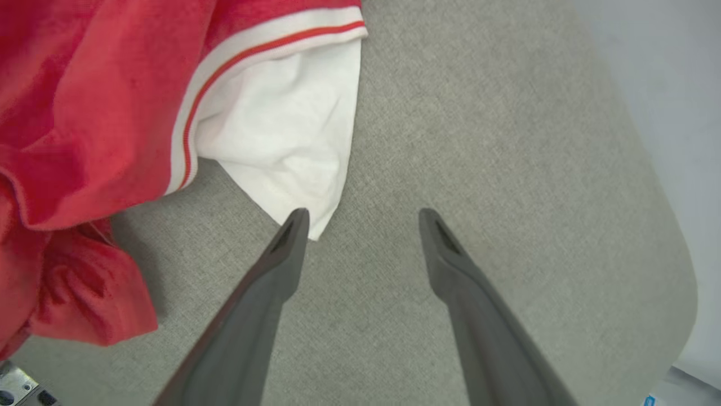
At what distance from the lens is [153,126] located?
0.106 meters

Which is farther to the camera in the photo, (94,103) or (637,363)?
(637,363)

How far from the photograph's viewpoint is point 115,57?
98 millimetres

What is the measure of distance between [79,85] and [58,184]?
0.040m

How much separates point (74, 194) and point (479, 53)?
9.18 inches

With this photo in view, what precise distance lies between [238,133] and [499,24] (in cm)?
19.2

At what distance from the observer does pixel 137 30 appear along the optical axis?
0.098 m

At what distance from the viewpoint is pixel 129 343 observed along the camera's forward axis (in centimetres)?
16.3

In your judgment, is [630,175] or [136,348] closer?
[136,348]

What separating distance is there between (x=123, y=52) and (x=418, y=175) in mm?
156

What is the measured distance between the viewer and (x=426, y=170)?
18.1 cm

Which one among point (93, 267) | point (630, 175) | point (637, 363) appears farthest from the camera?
point (637, 363)

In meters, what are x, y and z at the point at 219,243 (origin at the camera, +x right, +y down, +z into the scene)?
(-0.082, 0.026, 0.160)

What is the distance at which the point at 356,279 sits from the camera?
0.179m

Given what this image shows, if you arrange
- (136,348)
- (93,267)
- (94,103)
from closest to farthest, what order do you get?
(94,103) → (93,267) → (136,348)

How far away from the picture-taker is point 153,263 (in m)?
0.157

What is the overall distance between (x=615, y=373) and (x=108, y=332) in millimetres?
418

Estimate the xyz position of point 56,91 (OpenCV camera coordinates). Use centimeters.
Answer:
(-12.7, -4.5, 10.7)

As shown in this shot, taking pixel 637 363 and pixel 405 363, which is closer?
pixel 405 363

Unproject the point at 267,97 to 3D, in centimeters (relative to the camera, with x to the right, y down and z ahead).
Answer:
(-4.8, -5.3, 14.2)

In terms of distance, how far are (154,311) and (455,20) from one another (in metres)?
0.260

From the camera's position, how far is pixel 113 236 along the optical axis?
0.151 metres

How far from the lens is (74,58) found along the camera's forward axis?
106 millimetres
